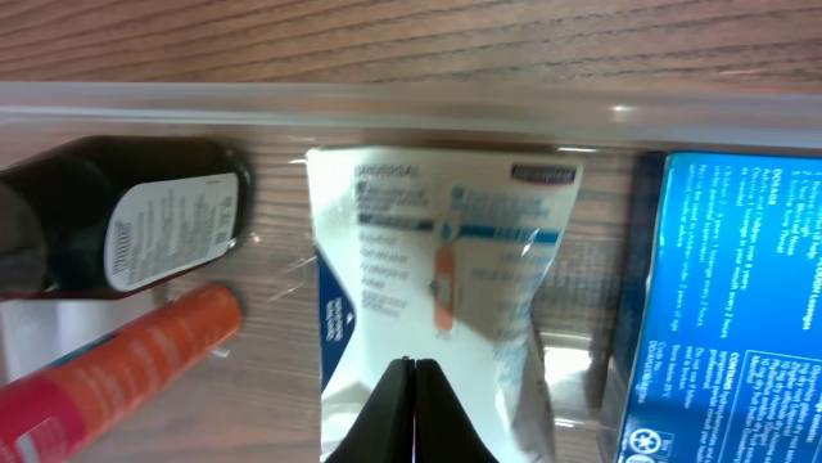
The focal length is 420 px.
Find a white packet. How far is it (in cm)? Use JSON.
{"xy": [441, 220], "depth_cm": 14.4}
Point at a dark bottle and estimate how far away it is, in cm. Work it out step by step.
Position in the image: (123, 206)
Opposite edges: (125, 136), (125, 295)
Size in the image = 295 - 136 = 159 px
Real size ≈ 4.9 cm
Distance from the camera = focal length * real size / size in the image = 420 * 4.9 / 159 = 12.9 cm
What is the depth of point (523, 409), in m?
0.149
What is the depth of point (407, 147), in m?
0.163
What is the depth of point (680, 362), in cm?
12.4
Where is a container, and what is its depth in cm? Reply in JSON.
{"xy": [600, 127], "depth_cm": 14.8}
